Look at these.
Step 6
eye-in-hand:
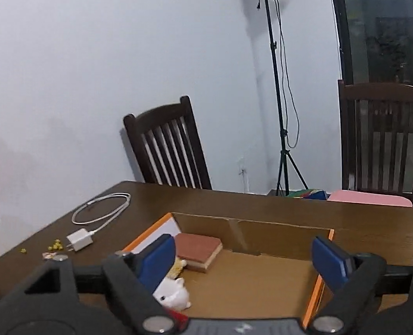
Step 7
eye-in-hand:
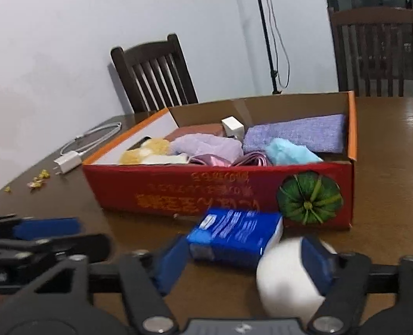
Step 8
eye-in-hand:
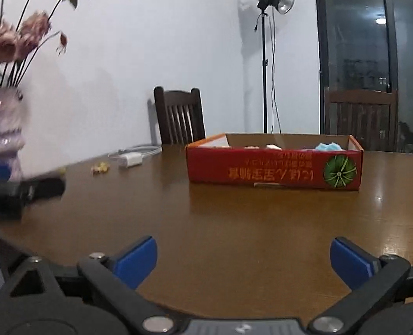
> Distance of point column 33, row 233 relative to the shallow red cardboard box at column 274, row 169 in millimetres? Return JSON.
{"estimate_mm": 410}
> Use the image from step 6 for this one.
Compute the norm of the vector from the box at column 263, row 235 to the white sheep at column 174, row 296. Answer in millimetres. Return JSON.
{"estimate_mm": 193}
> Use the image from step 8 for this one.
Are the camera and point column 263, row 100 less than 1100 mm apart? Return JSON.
{"estimate": false}
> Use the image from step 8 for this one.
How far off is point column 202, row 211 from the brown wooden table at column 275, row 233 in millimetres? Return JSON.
{"estimate_mm": 124}
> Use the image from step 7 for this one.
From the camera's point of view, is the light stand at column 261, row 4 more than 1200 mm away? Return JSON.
{"estimate": true}
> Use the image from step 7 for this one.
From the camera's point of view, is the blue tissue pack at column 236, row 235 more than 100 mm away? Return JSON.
{"estimate": true}
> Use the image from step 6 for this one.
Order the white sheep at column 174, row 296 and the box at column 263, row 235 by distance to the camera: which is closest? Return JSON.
{"estimate": "white sheep"}
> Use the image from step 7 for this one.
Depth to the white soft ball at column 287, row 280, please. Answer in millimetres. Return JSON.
{"estimate_mm": 171}
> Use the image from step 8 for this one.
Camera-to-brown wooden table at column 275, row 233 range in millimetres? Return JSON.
{"estimate_mm": 331}
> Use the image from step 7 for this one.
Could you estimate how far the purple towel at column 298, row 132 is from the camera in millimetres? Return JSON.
{"estimate_mm": 372}
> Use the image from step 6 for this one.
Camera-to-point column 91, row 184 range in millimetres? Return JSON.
{"estimate_mm": 953}
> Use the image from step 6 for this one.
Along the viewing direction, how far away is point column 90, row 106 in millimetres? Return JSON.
{"estimate_mm": 928}
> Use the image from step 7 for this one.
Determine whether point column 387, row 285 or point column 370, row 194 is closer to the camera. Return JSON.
{"estimate": "point column 387, row 285"}
